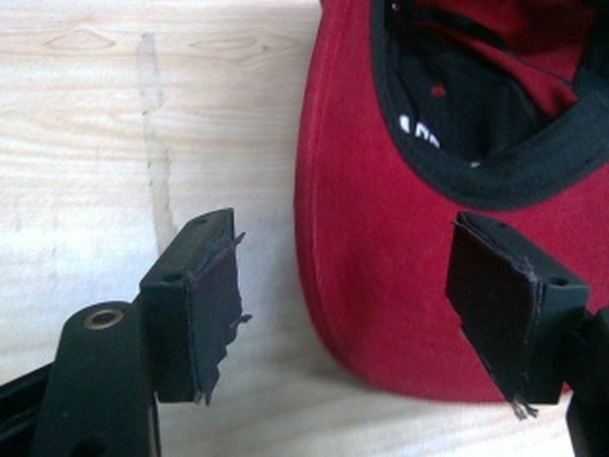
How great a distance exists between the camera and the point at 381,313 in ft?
0.476

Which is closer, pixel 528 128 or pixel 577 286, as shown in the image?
pixel 577 286

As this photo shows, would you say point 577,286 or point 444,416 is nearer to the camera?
point 577,286

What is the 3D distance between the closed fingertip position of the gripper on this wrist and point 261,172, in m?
0.085

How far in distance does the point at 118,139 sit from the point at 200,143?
0.035 metres

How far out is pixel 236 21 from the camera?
23.7cm

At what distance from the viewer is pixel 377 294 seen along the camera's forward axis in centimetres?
14.7

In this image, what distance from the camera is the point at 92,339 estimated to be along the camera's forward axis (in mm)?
62

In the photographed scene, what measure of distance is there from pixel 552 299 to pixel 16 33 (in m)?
0.253

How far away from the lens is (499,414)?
15.0cm

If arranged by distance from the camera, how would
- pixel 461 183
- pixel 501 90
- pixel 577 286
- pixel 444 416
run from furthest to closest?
pixel 501 90 → pixel 461 183 → pixel 444 416 → pixel 577 286

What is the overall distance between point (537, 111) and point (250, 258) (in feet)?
0.509

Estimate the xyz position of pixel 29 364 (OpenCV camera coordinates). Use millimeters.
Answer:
(-89, 44, 134)

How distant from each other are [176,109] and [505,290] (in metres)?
0.169

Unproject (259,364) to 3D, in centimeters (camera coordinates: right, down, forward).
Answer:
(-1.6, 4.8, 14.6)

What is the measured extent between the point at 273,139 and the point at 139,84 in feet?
0.233

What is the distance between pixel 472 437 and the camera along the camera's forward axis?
0.145 metres

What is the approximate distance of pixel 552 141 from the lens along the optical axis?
19.1 centimetres

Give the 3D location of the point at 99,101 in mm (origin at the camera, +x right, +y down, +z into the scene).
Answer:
(-95, -59, 192)

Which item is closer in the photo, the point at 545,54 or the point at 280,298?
the point at 280,298

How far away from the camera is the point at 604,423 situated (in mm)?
63

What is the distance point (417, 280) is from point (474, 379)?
0.132 feet

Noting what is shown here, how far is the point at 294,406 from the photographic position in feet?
0.461

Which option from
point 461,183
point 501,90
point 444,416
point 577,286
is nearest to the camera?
point 577,286

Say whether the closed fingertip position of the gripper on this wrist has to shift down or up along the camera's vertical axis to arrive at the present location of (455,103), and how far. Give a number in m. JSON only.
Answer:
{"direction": "up", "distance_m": 0.057}

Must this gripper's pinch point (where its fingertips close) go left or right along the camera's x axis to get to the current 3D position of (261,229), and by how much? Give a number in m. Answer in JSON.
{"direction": "left", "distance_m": 0.023}

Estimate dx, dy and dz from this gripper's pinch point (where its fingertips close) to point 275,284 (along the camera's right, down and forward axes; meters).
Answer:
(-0.017, 0.026, 0.054)
